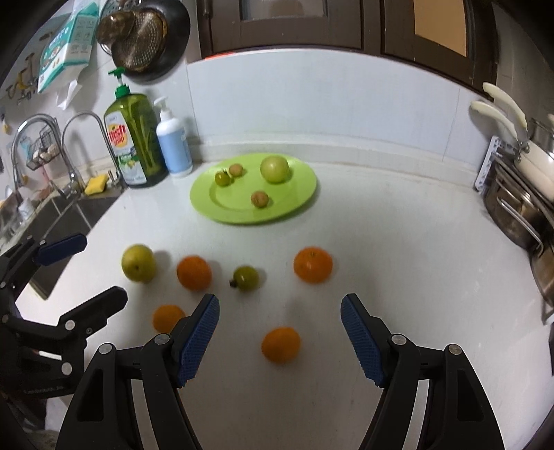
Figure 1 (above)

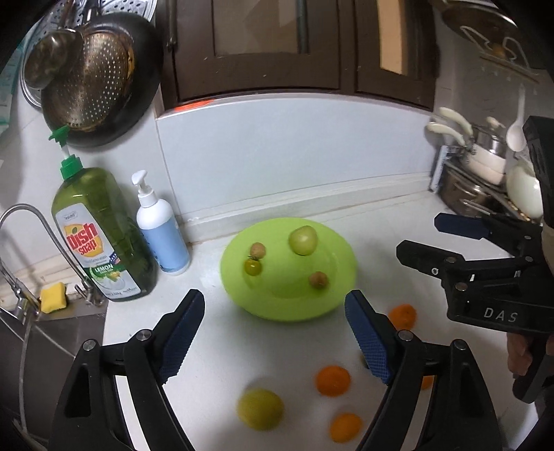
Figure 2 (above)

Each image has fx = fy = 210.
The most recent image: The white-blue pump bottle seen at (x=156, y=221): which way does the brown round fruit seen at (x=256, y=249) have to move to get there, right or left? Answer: left
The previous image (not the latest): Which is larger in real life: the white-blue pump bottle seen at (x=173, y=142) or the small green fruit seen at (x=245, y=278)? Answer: white-blue pump bottle
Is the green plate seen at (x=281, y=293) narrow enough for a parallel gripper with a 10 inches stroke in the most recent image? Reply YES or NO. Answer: YES
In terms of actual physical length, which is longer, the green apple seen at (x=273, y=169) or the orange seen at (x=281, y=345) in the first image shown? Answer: green apple
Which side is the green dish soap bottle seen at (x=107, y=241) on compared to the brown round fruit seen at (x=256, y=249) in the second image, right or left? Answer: left
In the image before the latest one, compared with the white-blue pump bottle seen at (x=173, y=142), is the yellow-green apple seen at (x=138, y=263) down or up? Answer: down
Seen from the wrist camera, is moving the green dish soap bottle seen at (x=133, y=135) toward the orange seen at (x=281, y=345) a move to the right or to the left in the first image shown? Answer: right
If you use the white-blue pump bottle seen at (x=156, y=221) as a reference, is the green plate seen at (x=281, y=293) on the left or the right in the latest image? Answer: right
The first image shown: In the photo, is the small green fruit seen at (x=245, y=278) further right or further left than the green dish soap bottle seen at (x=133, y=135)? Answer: right
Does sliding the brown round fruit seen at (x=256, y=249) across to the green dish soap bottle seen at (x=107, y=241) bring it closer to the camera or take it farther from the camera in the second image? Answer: closer
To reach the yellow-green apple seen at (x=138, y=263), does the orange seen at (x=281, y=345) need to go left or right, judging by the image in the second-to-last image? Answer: left
